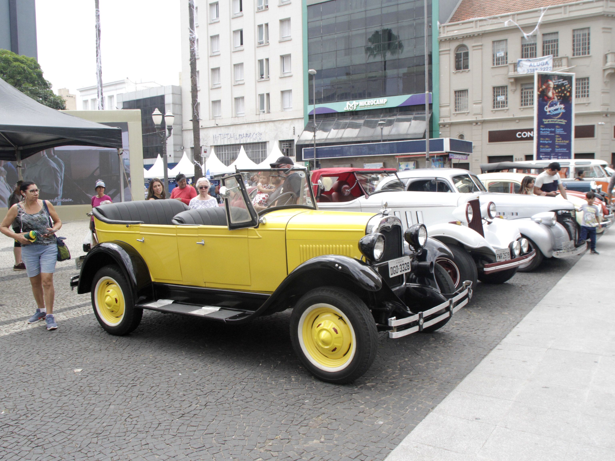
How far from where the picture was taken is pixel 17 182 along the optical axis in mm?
7514

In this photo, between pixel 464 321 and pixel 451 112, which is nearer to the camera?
pixel 464 321

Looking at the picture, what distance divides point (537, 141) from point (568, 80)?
2700 millimetres

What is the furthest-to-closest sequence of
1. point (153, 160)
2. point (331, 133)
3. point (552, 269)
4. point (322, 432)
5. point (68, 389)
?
point (153, 160) > point (331, 133) > point (552, 269) > point (68, 389) > point (322, 432)

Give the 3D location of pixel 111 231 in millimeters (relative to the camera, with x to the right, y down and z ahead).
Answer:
(-2189, 10, 5283)

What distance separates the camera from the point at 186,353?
175 inches

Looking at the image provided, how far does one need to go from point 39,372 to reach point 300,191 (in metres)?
2.85

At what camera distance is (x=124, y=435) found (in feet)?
9.73

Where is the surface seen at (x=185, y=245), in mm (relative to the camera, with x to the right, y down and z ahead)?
(-1216, 146, 4733)

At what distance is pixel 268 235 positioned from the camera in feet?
13.8

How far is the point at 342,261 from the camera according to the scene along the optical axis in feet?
11.8

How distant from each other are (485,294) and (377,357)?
2.94m

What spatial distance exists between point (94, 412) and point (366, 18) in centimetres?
3838

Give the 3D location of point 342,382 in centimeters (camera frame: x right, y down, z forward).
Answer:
(27, 116, 365)

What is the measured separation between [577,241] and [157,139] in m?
49.4

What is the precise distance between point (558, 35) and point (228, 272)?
113ft

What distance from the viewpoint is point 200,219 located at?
198 inches

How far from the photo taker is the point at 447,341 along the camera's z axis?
4.69 meters

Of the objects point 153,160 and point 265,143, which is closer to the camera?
point 265,143

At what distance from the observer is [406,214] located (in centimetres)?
745

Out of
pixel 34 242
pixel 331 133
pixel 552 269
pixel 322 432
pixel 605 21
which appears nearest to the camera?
pixel 322 432

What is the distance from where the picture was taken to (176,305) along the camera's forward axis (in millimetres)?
4693

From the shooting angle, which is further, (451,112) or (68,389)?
(451,112)
